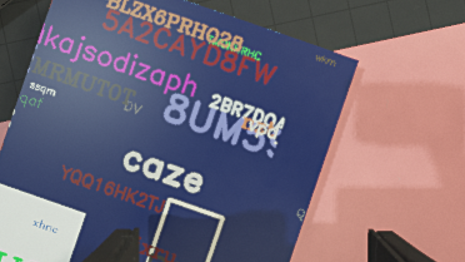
### Estimate the straight-line distance from the gripper tips to the book. (in centimetres)
roughly 4.5 centimeters

